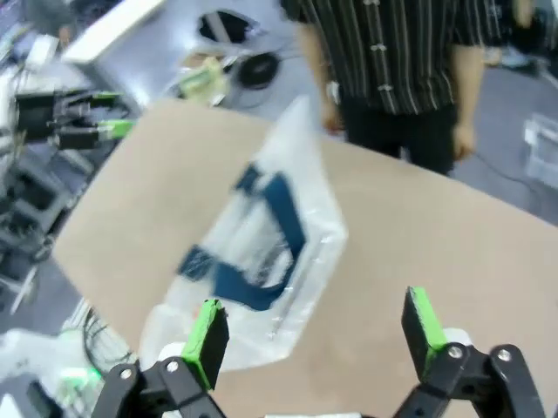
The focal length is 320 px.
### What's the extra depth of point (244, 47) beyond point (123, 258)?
196.9 cm

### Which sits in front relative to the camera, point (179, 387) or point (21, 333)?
Point (179, 387)

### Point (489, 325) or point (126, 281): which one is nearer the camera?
Point (489, 325)

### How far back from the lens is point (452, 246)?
52.2 cm

